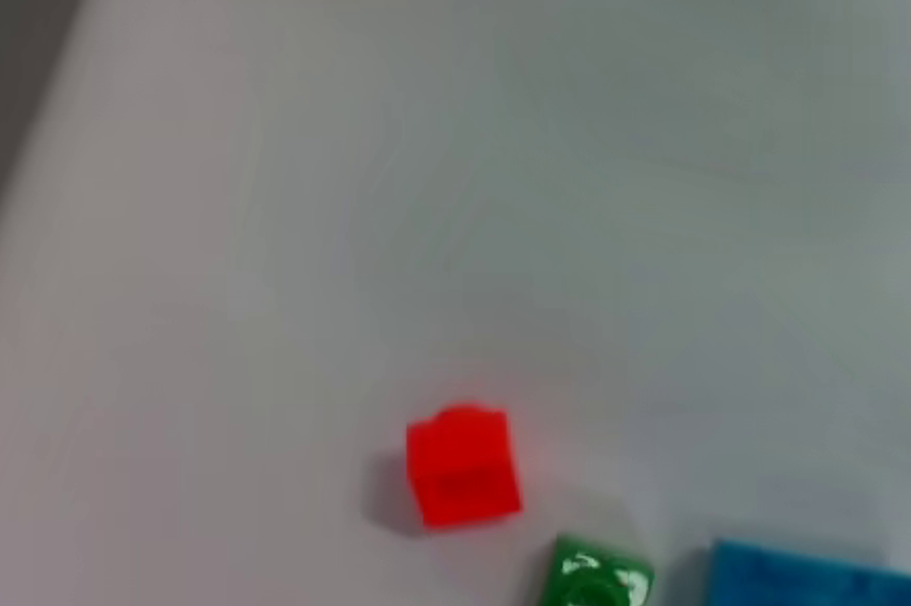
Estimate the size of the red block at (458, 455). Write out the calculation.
True span: about 1.8 cm
Endpoints: (450, 409), (471, 524)
Span in pixels = sqrt((471 - 450)^2 + (524 - 409)^2) = 117 px
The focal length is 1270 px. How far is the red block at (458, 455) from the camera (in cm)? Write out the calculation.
Depth = focal length * true span / span in pixels = 1270 * 1.8 / 117 = 19.5 cm
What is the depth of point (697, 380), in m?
0.207
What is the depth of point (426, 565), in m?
0.203
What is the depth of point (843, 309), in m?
0.209
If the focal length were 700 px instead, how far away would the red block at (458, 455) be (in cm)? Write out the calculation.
Depth = focal length * true span / span in pixels = 700 * 1.8 / 117 = 10.8 cm
